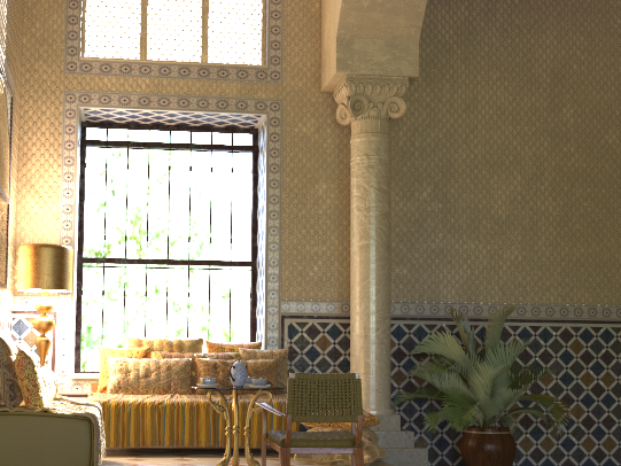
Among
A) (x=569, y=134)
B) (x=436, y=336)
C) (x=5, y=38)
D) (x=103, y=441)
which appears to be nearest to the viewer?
(x=103, y=441)

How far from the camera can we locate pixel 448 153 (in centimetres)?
1586

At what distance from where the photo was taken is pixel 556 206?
1608 centimetres

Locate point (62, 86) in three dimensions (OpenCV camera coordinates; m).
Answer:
(-3.67, -2.16, 14.89)

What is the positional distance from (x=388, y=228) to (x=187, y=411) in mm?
3894

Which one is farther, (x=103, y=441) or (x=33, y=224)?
(x=33, y=224)

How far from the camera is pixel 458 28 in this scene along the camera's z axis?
52.9 feet

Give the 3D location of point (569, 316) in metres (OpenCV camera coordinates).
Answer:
(3.98, 1.29, 15.91)

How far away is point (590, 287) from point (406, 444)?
13.6 ft

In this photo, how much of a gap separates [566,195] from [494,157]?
129 centimetres

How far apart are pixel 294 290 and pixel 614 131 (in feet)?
18.8

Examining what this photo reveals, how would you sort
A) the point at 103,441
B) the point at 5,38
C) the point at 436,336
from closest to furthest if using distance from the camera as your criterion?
the point at 103,441 < the point at 5,38 < the point at 436,336

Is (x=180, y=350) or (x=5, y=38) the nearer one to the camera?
(x=5, y=38)

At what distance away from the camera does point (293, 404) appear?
336 inches

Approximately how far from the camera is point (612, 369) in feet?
52.3

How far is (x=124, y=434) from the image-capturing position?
13.2 metres

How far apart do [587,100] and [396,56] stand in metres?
3.56

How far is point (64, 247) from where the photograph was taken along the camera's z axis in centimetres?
1362

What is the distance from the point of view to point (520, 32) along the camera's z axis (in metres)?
16.3

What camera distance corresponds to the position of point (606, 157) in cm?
1633

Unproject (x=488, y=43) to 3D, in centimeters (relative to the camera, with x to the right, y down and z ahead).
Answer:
(277, -296, 1620)

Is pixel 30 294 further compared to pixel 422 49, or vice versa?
pixel 422 49

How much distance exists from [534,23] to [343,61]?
365 centimetres
